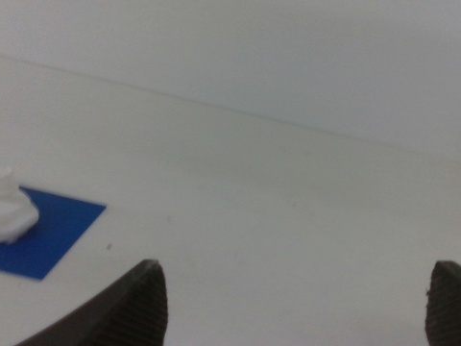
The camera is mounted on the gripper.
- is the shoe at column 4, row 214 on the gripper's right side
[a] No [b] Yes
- a
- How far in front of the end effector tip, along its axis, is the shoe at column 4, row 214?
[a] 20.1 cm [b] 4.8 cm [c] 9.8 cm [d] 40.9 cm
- a
